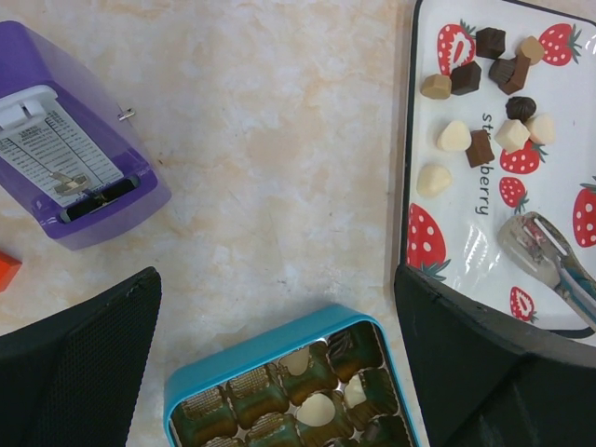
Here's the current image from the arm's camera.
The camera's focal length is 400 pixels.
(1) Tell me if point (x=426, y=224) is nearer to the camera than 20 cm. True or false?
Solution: False
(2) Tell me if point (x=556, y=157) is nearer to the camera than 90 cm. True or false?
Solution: True
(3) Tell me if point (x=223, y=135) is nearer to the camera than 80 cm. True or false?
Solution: True
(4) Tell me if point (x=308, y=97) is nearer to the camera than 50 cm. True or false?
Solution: True
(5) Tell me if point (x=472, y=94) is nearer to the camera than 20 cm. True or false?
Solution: False
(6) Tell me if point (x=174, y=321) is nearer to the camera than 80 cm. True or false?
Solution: True
